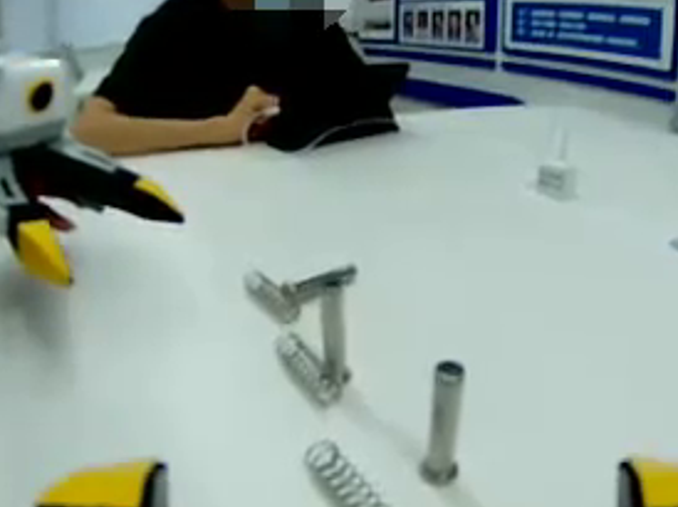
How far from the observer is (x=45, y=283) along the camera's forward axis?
374 millimetres

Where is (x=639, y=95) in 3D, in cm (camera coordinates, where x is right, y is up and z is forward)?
(134.5, 70.8, 199.2)

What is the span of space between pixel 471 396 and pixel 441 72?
335.0cm

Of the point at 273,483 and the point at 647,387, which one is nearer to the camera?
the point at 273,483

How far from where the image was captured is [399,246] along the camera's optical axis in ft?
1.397

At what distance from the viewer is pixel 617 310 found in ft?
1.035

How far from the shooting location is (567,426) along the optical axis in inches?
8.85

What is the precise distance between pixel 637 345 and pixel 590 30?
2.396m

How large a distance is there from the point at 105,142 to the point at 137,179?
42.4 centimetres

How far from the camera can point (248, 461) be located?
0.218 metres

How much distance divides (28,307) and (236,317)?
0.166 meters

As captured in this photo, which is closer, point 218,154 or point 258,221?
point 258,221

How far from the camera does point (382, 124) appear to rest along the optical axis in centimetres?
83.6

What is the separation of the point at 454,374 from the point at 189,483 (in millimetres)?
123

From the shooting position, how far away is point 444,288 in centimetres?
35.9

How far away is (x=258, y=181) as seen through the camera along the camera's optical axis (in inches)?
23.91

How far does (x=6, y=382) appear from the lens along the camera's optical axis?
0.260m

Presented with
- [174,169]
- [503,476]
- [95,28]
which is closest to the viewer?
[503,476]

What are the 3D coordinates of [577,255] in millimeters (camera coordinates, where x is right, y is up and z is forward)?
(195, -4, 396)

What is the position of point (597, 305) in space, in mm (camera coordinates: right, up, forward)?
(175, -38, 324)

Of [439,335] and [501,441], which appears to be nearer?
[501,441]

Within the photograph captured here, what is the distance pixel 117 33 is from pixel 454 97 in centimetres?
280.0

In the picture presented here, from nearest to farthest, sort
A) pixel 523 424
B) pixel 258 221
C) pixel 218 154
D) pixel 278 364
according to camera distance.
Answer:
1. pixel 523 424
2. pixel 278 364
3. pixel 258 221
4. pixel 218 154
